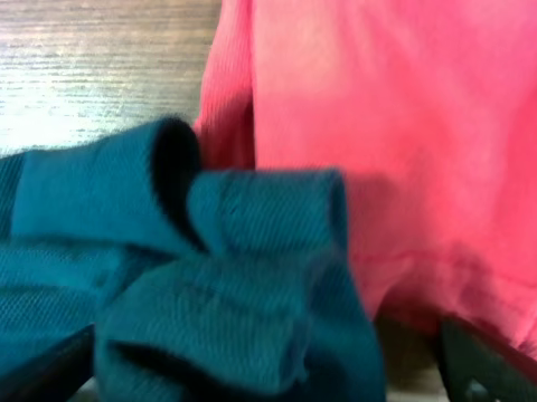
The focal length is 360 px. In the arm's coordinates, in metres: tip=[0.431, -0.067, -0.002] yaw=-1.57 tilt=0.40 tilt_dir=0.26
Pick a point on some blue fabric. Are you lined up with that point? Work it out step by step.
Blue fabric: at (148, 246)
Going straight down, the gripper lands at: (288, 333)
Offset right in the picture ≈ -0.030 m
Offset up in the picture ≈ 0.025 m
Picture right, in the arm's axes = (cos(yaw), sin(yaw)) = (cos(-1.57), sin(-1.57)) = (0.001, -1.000)
Picture up, in the arm's axes = (-sin(yaw), cos(yaw)) = (1.000, 0.001)
Move = offset right × picture right + offset up × picture up = -0.030 × (0.001, -1.000) + 0.025 × (1.000, 0.001) = (0.025, 0.030) m
Goal = tip + move = (0.431, -0.067) + (0.025, 0.030) = (0.456, -0.037) m
Length of the move = √(0.025² + 0.030²) = 0.039 m
Lined up (within 0.02 m)? 0.039 ≥ 0.02, so no
